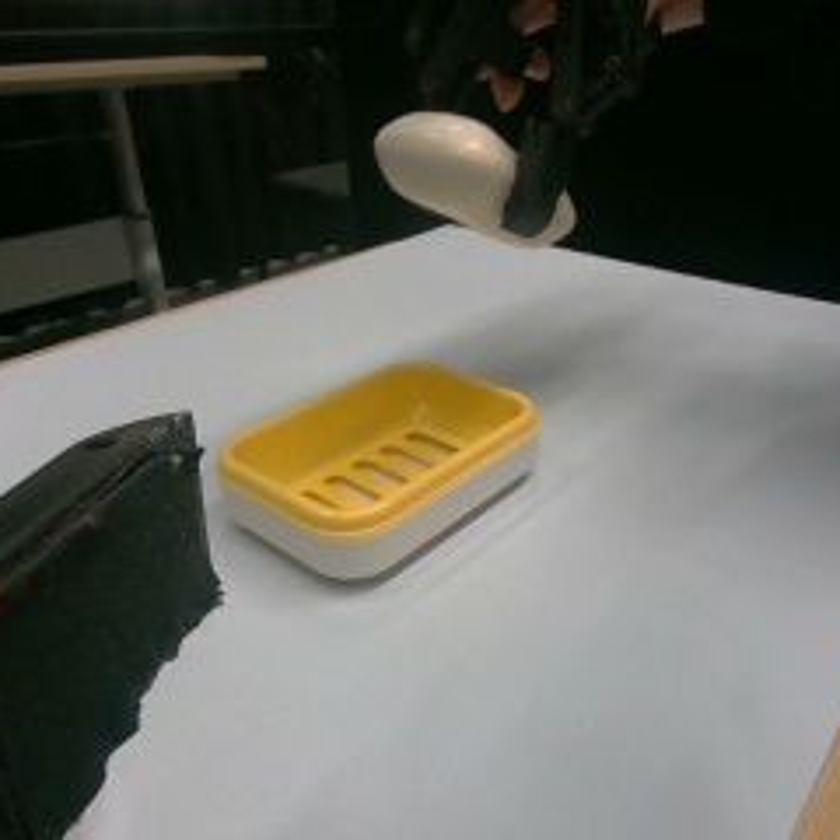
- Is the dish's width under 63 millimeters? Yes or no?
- no
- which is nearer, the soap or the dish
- the soap
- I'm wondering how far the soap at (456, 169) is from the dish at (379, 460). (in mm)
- 151 millimeters
